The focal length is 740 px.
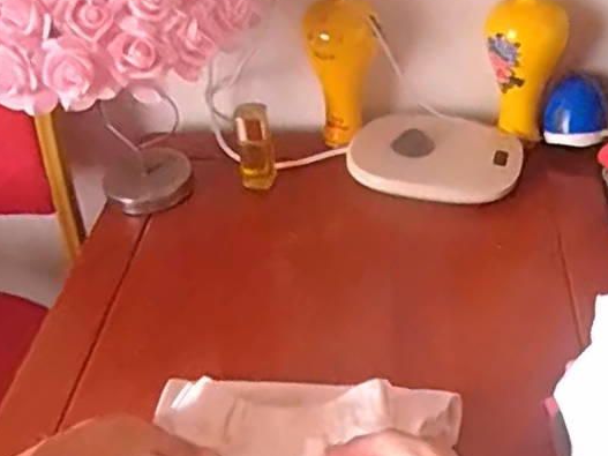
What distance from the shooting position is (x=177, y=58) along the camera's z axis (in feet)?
2.378

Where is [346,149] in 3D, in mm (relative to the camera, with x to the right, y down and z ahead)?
(58, -105, 983)

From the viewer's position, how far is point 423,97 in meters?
1.048

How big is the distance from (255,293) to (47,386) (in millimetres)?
250

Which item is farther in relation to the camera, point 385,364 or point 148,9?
point 385,364

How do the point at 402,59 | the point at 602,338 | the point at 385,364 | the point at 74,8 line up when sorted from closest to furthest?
the point at 602,338 < the point at 74,8 < the point at 385,364 < the point at 402,59

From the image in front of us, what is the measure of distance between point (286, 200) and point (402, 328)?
0.239m

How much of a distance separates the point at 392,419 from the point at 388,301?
0.870ft

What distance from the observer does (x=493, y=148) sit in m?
0.942

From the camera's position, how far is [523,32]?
89.6 cm

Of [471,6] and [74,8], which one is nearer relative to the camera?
[74,8]

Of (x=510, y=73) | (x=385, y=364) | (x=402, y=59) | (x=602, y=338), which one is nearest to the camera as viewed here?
(x=602, y=338)

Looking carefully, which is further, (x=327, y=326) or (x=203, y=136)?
(x=203, y=136)

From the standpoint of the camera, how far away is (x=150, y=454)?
0.590 meters

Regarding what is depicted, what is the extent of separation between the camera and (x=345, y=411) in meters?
0.628

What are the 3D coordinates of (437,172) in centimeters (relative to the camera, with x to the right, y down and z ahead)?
(17.3, -7.2, 94.5)

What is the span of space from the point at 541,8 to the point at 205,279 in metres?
0.522

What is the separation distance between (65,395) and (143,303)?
0.141 m

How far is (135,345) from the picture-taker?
808 millimetres

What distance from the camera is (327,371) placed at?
81.7cm

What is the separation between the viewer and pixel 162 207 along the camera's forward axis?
37.44 inches

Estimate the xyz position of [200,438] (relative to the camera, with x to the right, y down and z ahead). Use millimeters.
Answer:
(-86, 174, 616)

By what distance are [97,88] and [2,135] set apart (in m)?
0.801
